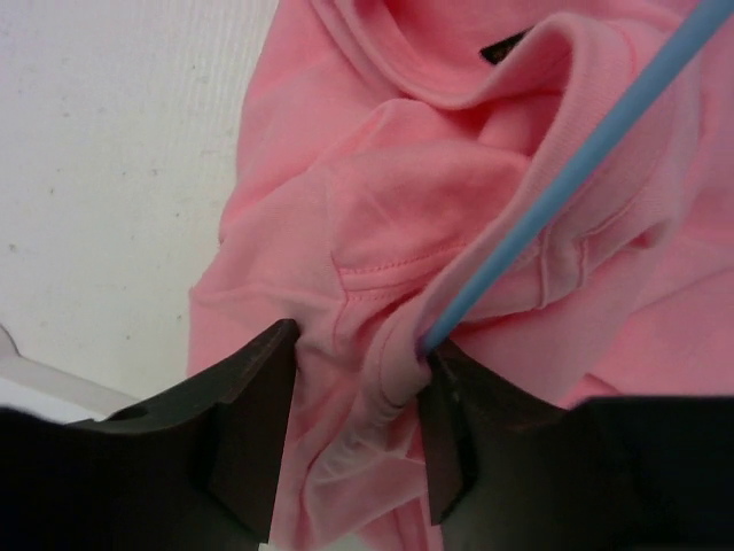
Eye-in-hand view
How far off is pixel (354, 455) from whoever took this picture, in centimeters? It's about 13.0 cm away.
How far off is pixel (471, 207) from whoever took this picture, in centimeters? It's about 12.0 cm away.
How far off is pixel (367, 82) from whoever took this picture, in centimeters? It's about 14.8 cm away.
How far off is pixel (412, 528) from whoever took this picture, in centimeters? It's about 16.8 cm away.
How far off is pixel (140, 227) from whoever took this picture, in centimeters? It's about 19.6 cm away.
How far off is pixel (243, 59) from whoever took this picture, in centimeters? It's about 18.2 cm away.
